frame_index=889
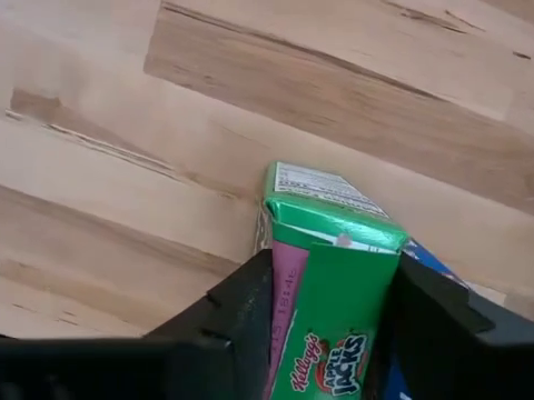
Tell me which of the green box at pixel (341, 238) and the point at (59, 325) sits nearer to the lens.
The green box at pixel (341, 238).
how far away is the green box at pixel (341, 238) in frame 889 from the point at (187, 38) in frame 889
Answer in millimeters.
162 mm.
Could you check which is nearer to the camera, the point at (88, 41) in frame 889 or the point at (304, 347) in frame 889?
The point at (304, 347) in frame 889.
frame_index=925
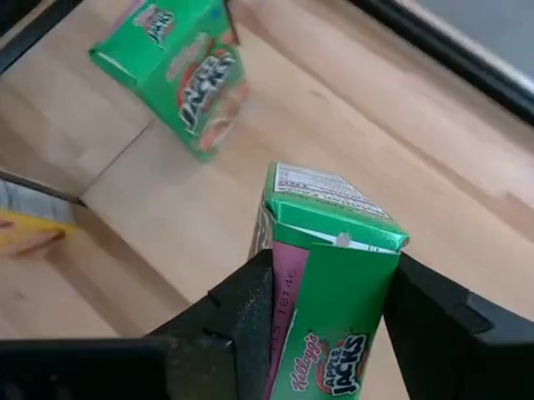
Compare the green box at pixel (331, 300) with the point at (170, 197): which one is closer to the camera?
The green box at pixel (331, 300).
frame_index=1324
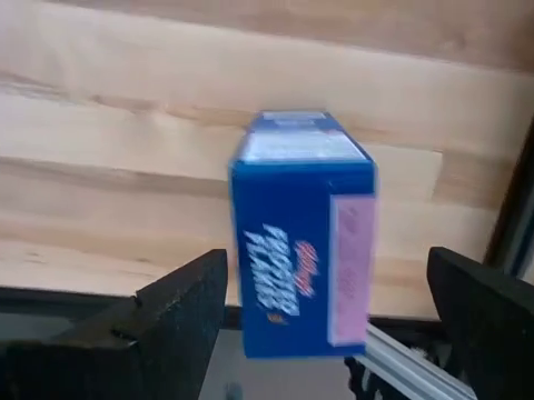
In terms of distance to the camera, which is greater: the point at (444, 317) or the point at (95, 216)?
The point at (95, 216).
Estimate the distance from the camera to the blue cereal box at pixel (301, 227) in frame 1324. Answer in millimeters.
109 mm.
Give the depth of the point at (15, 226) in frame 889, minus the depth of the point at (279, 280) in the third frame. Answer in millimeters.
113 mm.
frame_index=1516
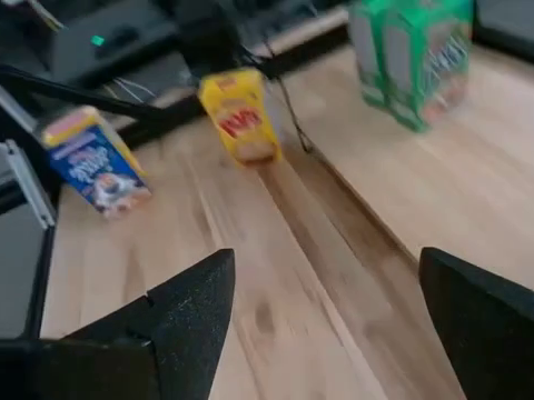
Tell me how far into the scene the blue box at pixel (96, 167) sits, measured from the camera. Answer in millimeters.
502 mm.
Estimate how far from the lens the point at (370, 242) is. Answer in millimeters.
374 mm.
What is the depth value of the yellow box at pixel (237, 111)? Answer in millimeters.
469 mm.
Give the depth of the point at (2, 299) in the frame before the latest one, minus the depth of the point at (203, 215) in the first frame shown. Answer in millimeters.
46 mm.
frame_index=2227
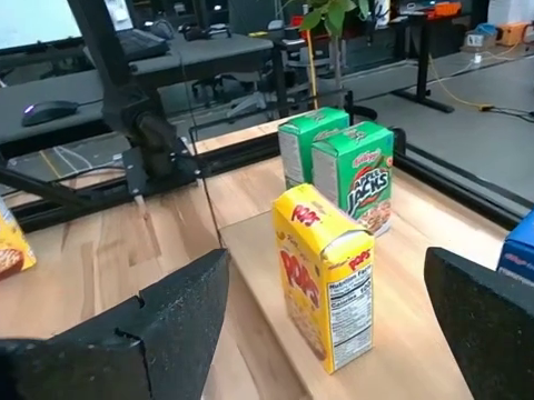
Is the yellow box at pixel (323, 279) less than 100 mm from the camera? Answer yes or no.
No.
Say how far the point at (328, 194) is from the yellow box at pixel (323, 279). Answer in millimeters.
149 mm.
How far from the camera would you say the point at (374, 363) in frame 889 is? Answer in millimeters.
95 mm.
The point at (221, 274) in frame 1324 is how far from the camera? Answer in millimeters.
100 mm.
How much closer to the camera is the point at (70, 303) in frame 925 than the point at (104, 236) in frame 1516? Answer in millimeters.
187 mm.
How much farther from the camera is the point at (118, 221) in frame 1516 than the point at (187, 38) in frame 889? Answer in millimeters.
348 mm.
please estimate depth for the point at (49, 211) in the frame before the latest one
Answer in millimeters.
617 mm.
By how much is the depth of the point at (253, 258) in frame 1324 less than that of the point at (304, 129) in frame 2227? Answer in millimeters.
266 mm.
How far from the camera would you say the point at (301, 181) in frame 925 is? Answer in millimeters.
120 mm.
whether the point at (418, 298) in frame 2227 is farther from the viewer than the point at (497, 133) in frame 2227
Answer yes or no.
No.
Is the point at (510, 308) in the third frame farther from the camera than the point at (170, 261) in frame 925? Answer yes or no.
No.
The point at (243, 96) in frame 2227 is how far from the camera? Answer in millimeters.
3760 mm.
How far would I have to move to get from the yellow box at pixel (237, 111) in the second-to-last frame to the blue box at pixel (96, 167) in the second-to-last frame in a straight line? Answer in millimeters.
203 mm.
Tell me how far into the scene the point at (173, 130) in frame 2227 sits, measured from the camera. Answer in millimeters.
642 mm.
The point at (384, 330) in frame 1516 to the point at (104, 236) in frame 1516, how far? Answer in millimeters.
409 mm.
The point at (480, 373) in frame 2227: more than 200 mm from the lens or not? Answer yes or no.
No.
